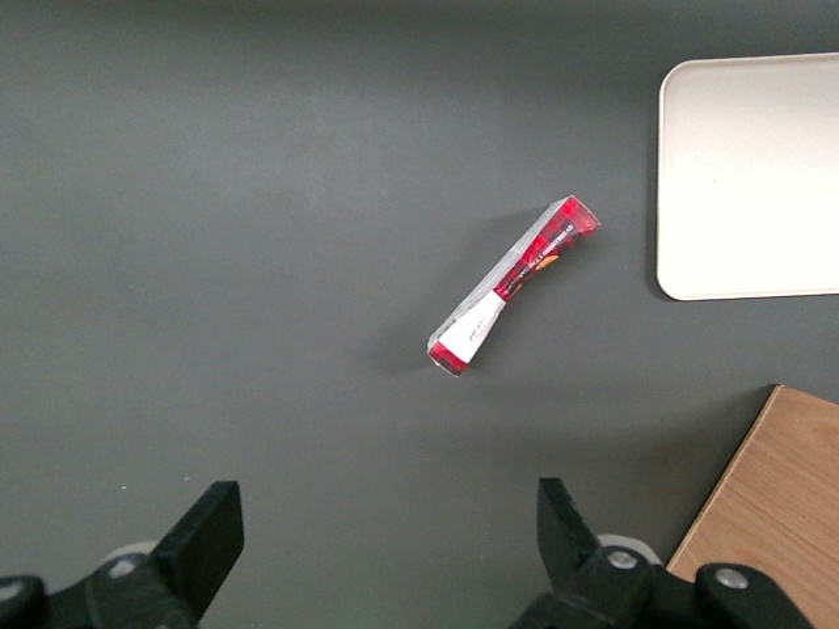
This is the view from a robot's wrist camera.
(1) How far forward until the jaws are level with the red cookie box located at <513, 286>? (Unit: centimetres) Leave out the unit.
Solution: 33.9
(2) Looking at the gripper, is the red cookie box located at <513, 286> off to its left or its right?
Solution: right
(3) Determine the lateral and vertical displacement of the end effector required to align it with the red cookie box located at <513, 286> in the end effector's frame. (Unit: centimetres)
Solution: 10.1 to the right; 3.1 up
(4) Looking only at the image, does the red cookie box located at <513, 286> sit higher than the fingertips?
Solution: yes
